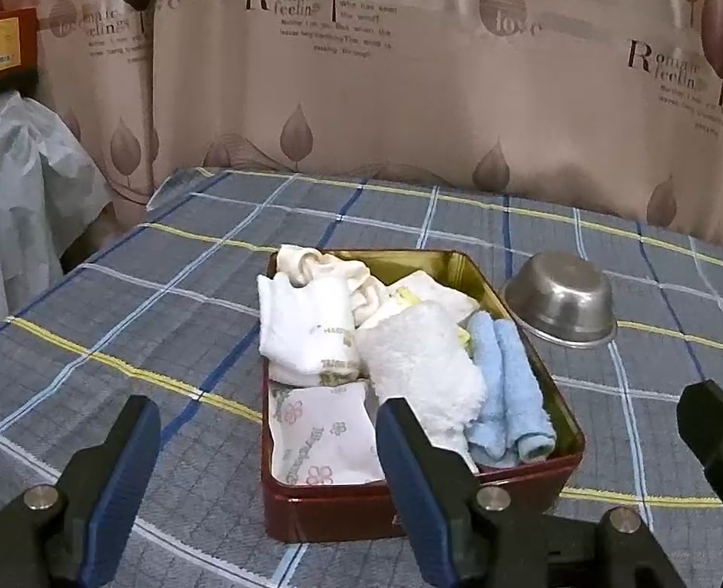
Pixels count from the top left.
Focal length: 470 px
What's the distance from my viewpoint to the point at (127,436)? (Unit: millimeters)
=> The point at (127,436) sits about 89 millimeters away.
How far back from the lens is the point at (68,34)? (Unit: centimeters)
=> Looks like 64.9 centimeters.
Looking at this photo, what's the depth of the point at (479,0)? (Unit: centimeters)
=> Its depth is about 50.6 centimeters.
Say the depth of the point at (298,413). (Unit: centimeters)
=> That's 25.6 centimeters.
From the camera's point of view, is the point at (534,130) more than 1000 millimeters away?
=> No
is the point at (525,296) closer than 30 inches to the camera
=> Yes
